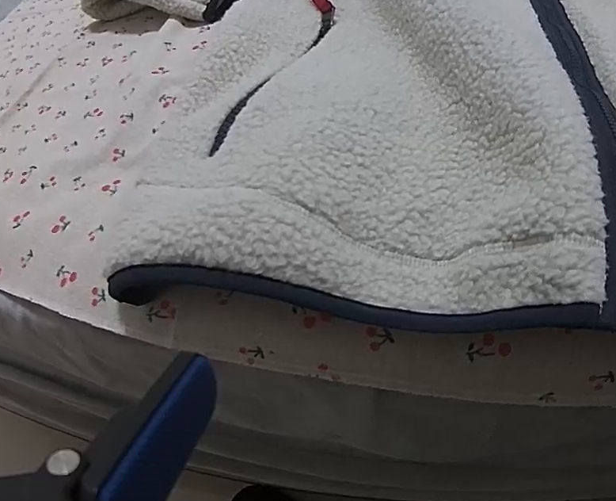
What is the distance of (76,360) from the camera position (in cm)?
27.7

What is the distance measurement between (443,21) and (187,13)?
24.8 centimetres

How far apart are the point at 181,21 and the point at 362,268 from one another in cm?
33.3

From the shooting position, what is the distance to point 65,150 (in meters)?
0.337

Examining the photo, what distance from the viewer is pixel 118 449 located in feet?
0.288

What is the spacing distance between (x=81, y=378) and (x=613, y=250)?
310mm

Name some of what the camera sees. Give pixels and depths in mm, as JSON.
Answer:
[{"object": "cherry-print sheet", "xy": [27, 132], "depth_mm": 370}, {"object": "cream fleece jacket", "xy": [439, 93], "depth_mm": 238}]

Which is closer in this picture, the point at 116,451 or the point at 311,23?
the point at 116,451

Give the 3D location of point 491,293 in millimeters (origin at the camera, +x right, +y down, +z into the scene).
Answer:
(64, 16, 162)

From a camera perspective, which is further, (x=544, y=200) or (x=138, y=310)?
(x=138, y=310)

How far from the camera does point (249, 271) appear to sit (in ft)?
0.628

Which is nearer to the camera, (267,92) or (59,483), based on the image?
(59,483)

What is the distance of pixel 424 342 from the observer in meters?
0.186

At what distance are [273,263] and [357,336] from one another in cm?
4.5

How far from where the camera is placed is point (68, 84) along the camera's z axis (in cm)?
39.8

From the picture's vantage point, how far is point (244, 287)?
0.626 ft

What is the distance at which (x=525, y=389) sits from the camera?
0.586 feet

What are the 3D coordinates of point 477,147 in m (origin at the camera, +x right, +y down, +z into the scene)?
(0.075, -0.047, 0.206)
